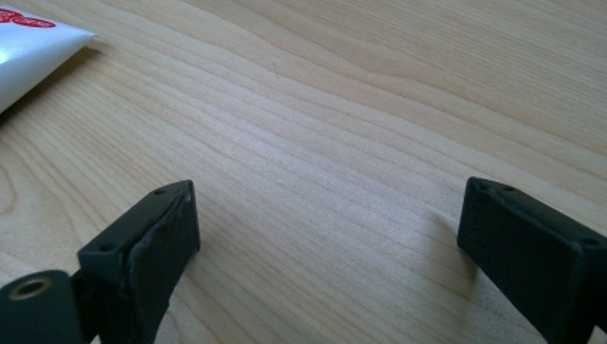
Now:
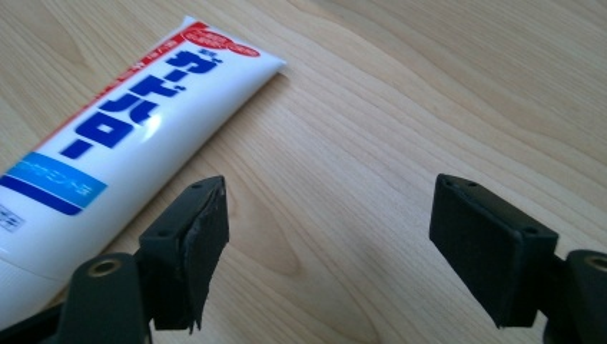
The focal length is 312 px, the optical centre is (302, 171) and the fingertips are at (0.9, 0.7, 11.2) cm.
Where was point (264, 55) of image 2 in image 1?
[62, 26]
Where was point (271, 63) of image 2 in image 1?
[72, 35]
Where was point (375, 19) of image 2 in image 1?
out of view
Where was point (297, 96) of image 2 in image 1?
[114, 72]
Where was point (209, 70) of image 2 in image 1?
out of view
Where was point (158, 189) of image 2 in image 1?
out of view
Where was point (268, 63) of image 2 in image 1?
[67, 35]
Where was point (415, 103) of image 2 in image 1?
[252, 62]
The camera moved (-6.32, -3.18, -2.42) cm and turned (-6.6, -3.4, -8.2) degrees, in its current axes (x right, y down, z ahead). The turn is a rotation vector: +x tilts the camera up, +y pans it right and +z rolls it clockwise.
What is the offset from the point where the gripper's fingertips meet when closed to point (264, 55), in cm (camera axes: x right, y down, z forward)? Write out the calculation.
In image 1: (62, 26)
Lens distortion: small
Without the rotation = (62, 26) rotated by (6.6, 3.4, 8.2) degrees = (101, -46)
Disparity in x = 101 - 264 = -163 px
Pixels from centre = 101 - 302 = -201 px
Depth = (focal length × move right - pixels from centre × move ahead) / disparity = (312 × (-6.32) - (-201) × (-2.42)) / (-163) = (-1971.84 - 486.42) / (-163) = -2458.26 / (-163) = 15.1 cm
Right of the camera = (x - centre x) × depth / focal length = (264 - 302) × 15.1 / 312 = -1.8 cm
Down from the camera = (y - centre y) × depth / focal length = (55 - 171) × 15.1 / 312 = -5.6 cm
From the fingertips = (right, down, depth) - fingertips = (-1.8, -5.6, 15.1) - (0.9, 0.7, 11.2) = (-2.7, -6.3, 3.9) cm
Between the fingers? no
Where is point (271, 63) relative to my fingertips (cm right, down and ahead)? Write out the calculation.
In image 1: (72, 35)
Lens distortion: small
Without the rotation = (72, 35) rotated by (6.6, 3.4, 8.2) degrees = (110, -35)
Disparity in x = 110 - 271 = -161 px
Pixels from centre = 110 - 302 = -192 px
Depth = (focal length × move right - pixels from centre × move ahead) / disparity = (312 × (-6.32) - (-192) × (-2.42)) / (-161) = (-1971.84 - 464.64) / (-161) = -2436.48 / (-161) = 15.1 cm
Right of the camera = (x - centre x) × depth / focal length = (271 - 302) × 15.1 / 312 = -1.5 cm
Down from the camera = (y - centre y) × depth / focal length = (63 - 171) × 15.1 / 312 = -5.2 cm
From the fingertips = (right, down, depth) - fingertips = (-1.5, -5.2, 15.1) - (0.9, 0.7, 11.2) = (-2.4, -5.9, 3.9) cm
Between the fingers? no
